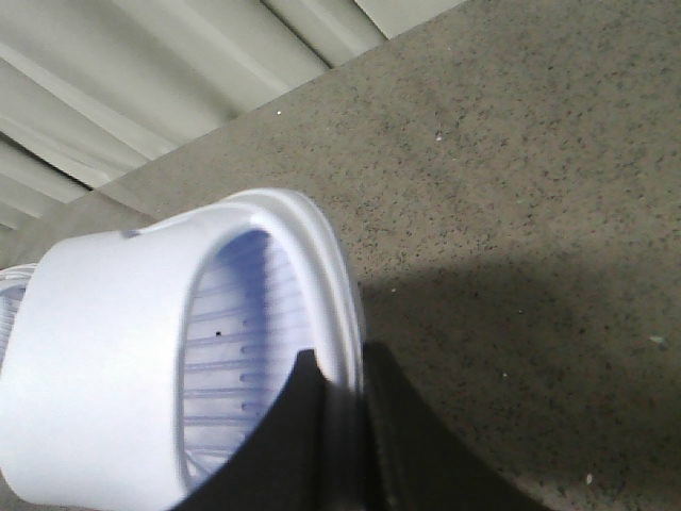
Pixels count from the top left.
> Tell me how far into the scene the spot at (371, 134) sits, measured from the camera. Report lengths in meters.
0.428m
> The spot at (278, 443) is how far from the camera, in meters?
0.077m
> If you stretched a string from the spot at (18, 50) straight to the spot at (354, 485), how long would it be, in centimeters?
71.1cm
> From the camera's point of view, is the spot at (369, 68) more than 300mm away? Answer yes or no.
yes
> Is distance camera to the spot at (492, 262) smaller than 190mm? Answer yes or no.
no
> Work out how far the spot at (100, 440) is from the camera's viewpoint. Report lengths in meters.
0.119m
